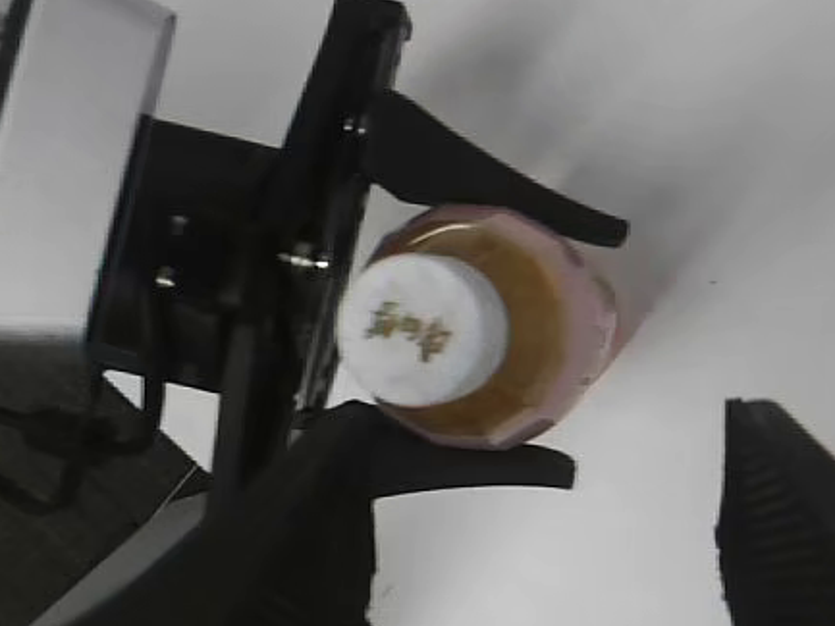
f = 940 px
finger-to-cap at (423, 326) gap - 59 mm
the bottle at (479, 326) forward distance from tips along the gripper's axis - 56 mm
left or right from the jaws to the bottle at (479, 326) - left
